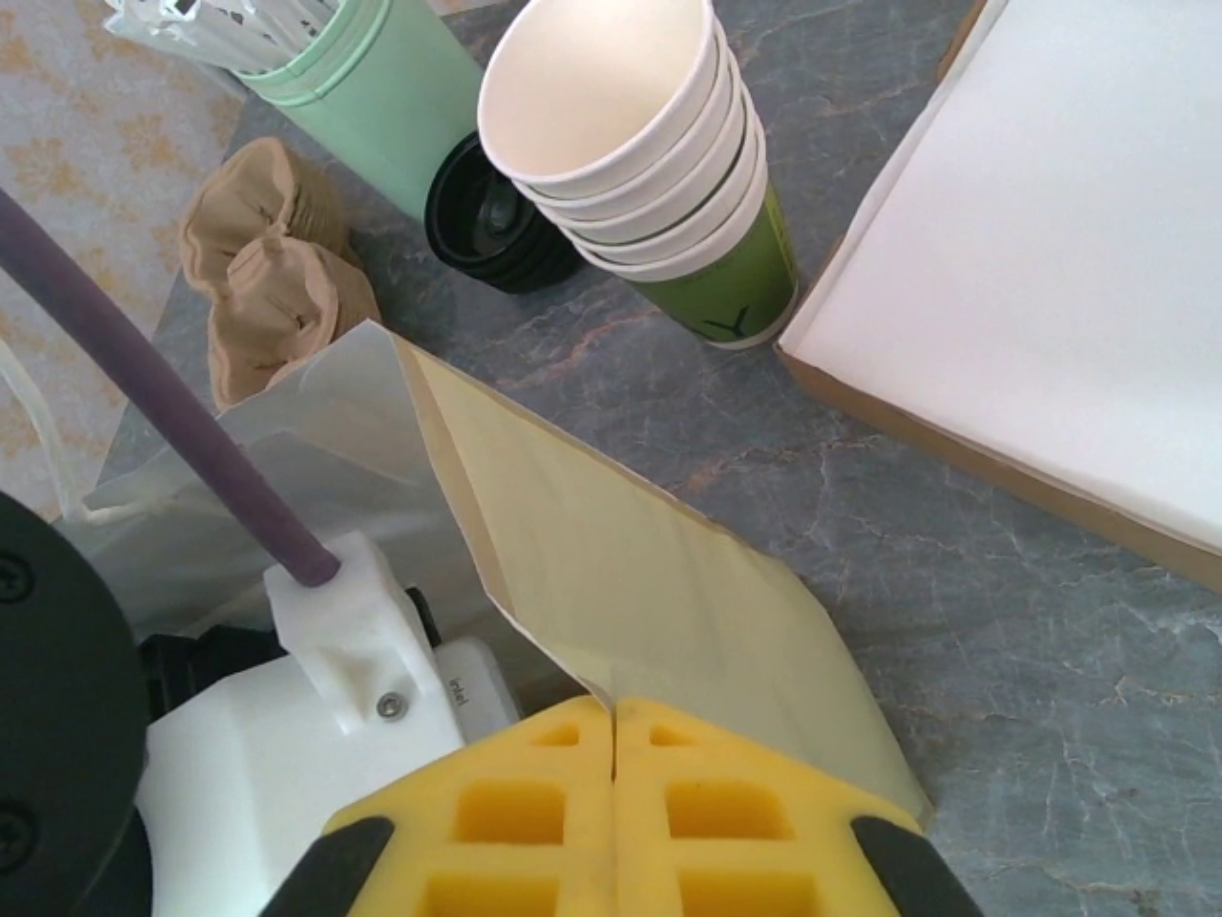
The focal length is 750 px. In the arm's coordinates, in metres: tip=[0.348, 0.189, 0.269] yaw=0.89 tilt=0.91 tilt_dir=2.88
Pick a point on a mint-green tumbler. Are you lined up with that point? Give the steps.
Mint-green tumbler: at (384, 86)
Where the gripper would land if it went straight down: (904, 728)
Error right in the image ≈ -0.211 m
Error up in the image ≈ 0.326 m
Image right, in the arm's axes = (cos(yaw), sin(yaw)) = (cos(0.89), sin(0.89)) = (0.629, 0.777)
Image up, in the arm's axes = (-sin(yaw), cos(yaw)) = (-0.777, 0.629)
Move = error right · image right + error up · image up = -0.211 · (0.629, 0.777) + 0.326 · (-0.777, 0.629) = (-0.386, 0.041) m
Target = tip + move = (0.348, 0.189) + (-0.386, 0.041) = (-0.038, 0.230) m
Distance to move = √((-0.386)² + 0.041²) = 0.388 m
Lined up (within 0.02 m)? 0.388 ≥ 0.02, so no
